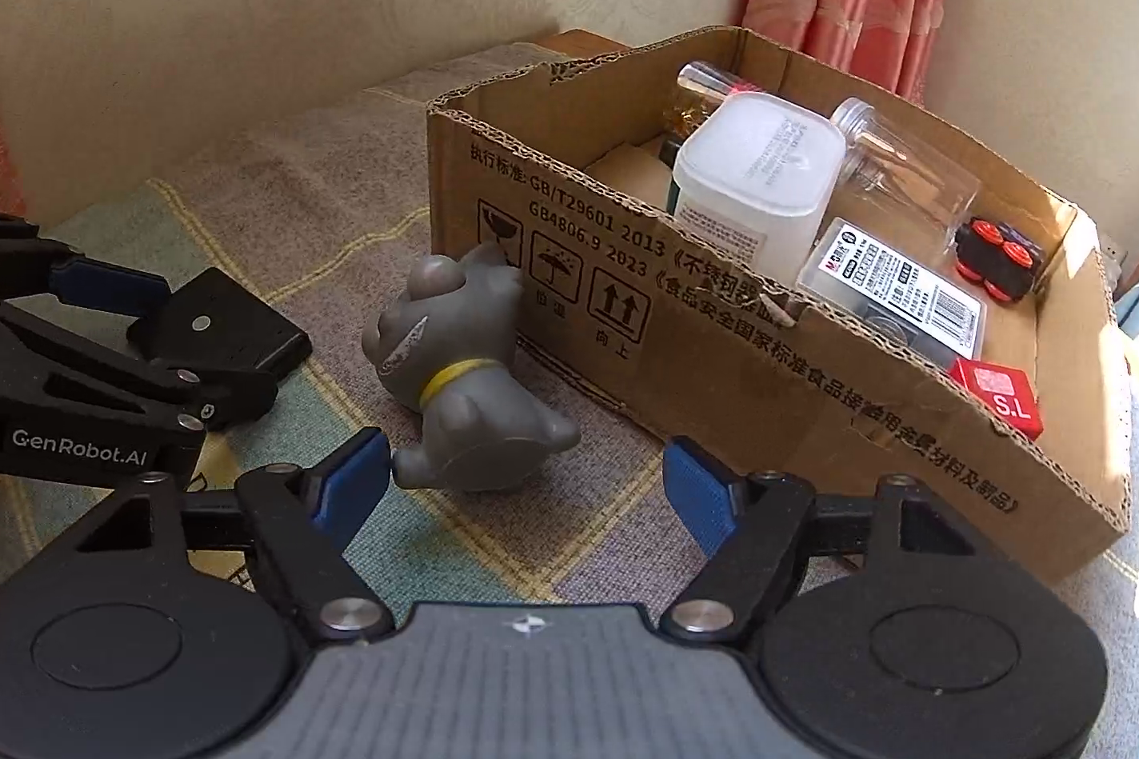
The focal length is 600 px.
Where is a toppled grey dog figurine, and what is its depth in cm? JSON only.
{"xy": [443, 345], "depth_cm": 16.3}
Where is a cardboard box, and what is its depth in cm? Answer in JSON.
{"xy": [634, 309], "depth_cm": 17.2}
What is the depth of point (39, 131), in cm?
22.1
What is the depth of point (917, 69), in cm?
83.9
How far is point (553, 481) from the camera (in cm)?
18.2
